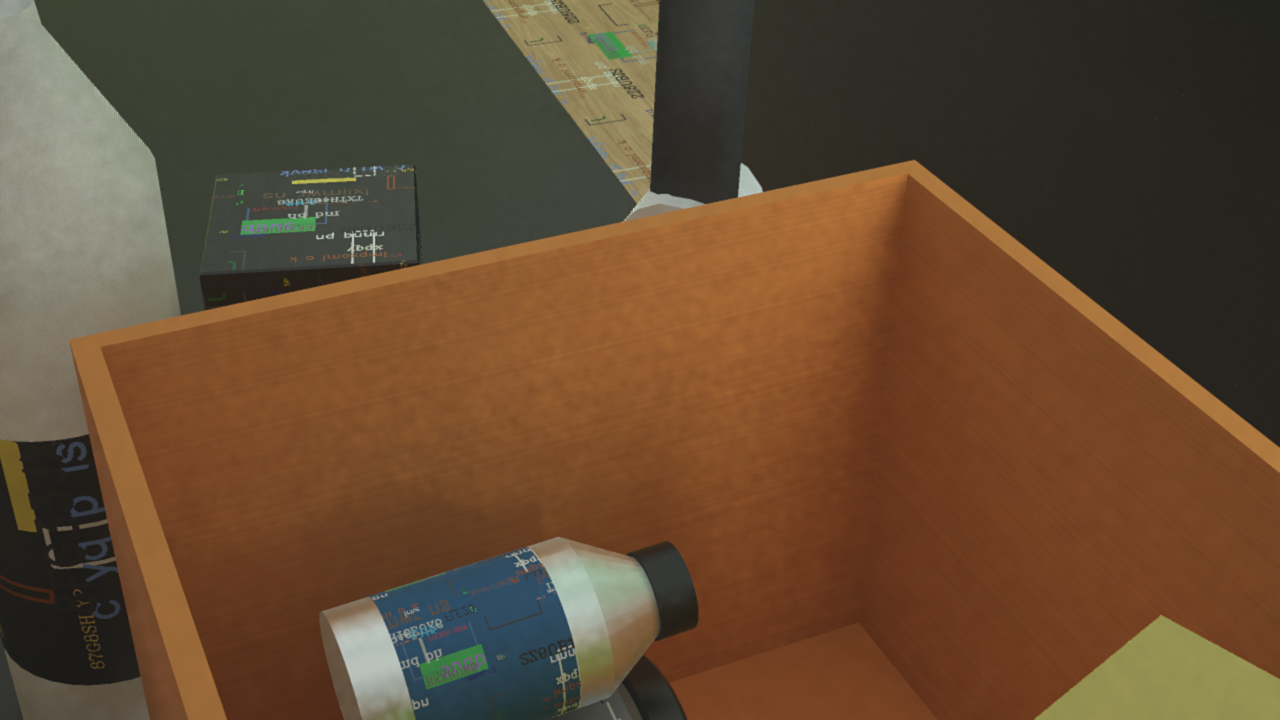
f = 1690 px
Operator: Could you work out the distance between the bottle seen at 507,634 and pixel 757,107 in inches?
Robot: 49.1 in
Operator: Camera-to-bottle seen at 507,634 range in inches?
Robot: 20.0 in
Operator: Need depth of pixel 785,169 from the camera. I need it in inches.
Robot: 65.4 in
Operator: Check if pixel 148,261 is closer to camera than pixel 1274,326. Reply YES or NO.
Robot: YES
